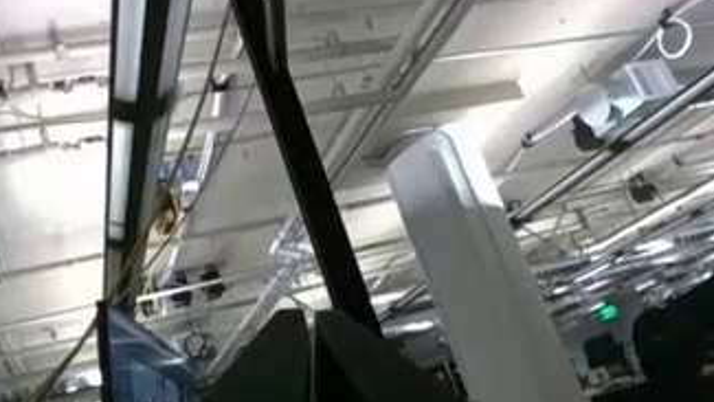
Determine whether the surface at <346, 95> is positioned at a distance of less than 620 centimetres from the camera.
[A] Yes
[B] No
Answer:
[A] Yes
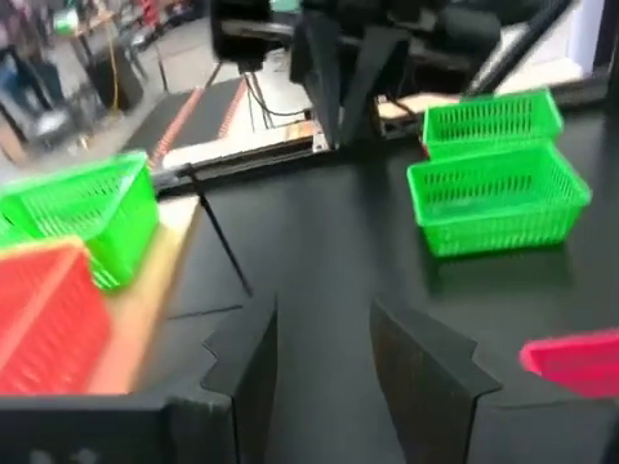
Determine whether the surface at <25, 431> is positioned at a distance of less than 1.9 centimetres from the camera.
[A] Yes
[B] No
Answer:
[B] No
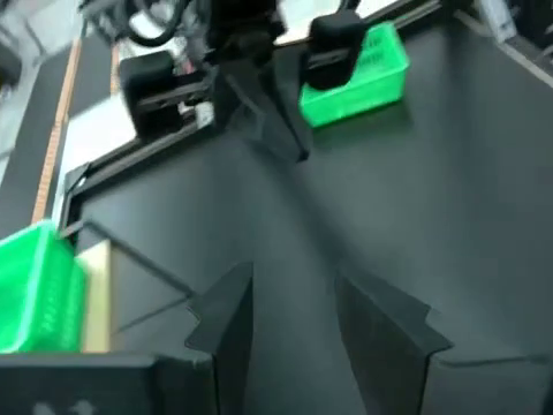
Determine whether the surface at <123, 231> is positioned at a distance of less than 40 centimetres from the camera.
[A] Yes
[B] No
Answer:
[B] No
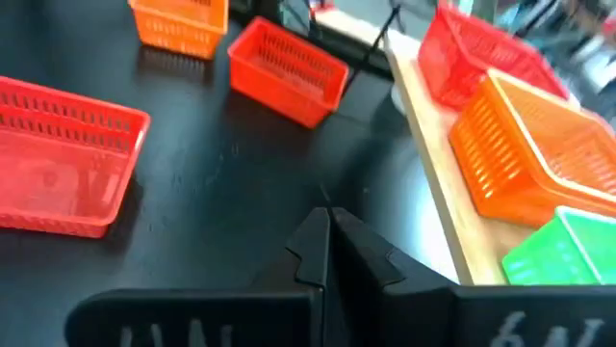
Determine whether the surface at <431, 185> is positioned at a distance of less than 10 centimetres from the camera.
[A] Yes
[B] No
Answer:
[B] No
